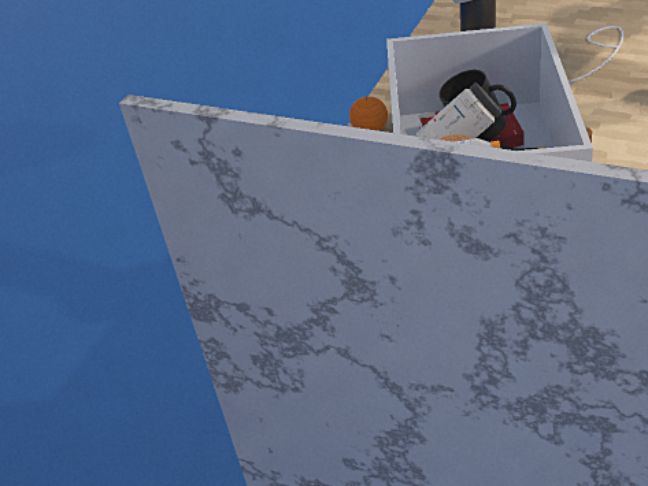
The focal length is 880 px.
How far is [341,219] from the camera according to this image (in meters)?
1.067

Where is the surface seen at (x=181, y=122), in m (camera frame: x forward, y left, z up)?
(1.070, 0.172, 0.146)

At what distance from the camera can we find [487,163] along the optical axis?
91.8 cm

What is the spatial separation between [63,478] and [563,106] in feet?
5.015

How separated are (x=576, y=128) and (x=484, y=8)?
1.636 feet

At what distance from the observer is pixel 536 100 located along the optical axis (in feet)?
5.605

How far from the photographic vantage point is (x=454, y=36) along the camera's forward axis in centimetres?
161.9

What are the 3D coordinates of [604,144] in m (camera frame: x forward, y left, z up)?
(1.588, -0.517, 0.181)

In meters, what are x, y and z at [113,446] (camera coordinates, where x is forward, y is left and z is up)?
(2.273, 0.533, -0.516)

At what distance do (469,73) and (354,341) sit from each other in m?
0.602

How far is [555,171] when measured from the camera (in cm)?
88.8

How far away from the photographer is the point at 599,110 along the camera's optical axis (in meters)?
1.670

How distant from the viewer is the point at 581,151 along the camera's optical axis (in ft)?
4.311

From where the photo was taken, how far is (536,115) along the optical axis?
1.678 meters

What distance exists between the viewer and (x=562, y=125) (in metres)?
1.486

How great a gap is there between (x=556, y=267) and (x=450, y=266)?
130 mm
